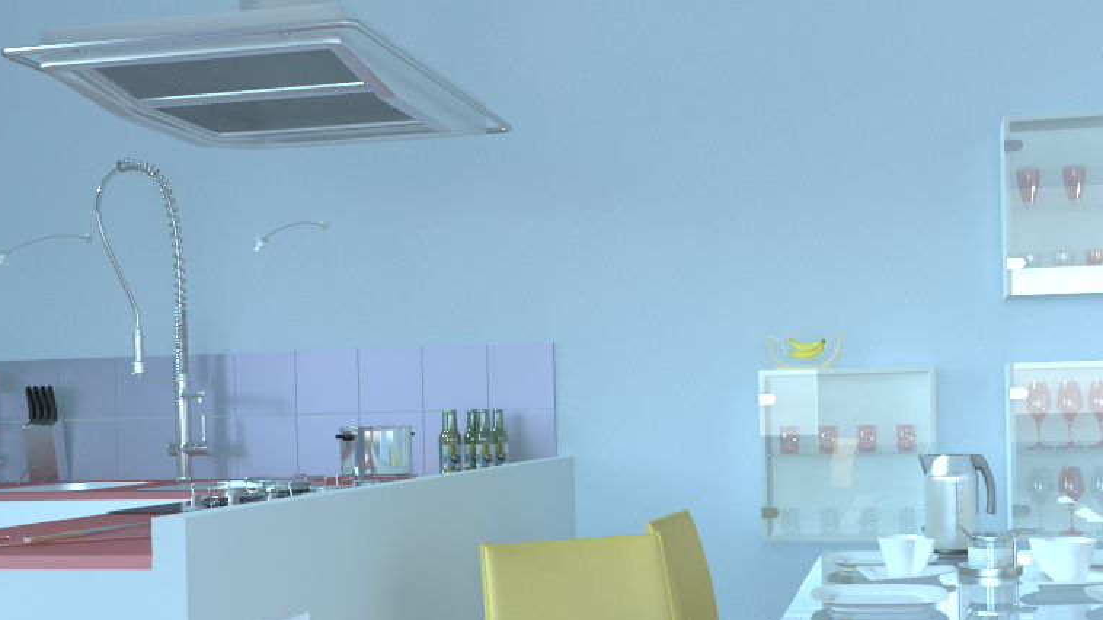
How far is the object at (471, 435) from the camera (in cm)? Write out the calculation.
Endpoints: (471, 408), (469, 469)
Physical span ≈ 16.3 cm
Span in the image = sqrt((471 - 469)^2 + (469 - 408)^2) = 61 px
Focal length ≈ 1290 px
Depth = focal length * physical span / span in the image = 1290 * 16.3 / 61 = 344.7 cm
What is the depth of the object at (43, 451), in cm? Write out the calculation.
Endpoints: (42, 424), (49, 483)
Physical span ≈ 17.8 cm
Span in the image = sqrt((49 - 42)^2 + (483 - 424)^2) = 59 px
Depth = focal length * physical span / span in the image = 1290 * 17.8 / 59 = 389.2 cm
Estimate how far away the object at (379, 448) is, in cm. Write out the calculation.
Endpoints: (340, 451), (412, 451)
Physical span ≈ 15.9 cm
Span in the image = 412 - 340 = 72 px
Depth = focal length * physical span / span in the image = 1290 * 15.9 / 72 = 284.9 cm
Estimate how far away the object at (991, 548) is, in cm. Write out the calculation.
Endpoints: (967, 551), (1015, 551)
Physical span ≈ 9.5 cm
Span in the image = 1015 - 967 = 48 px
Depth = focal length * physical span / span in the image = 1290 * 9.5 / 48 = 255.3 cm
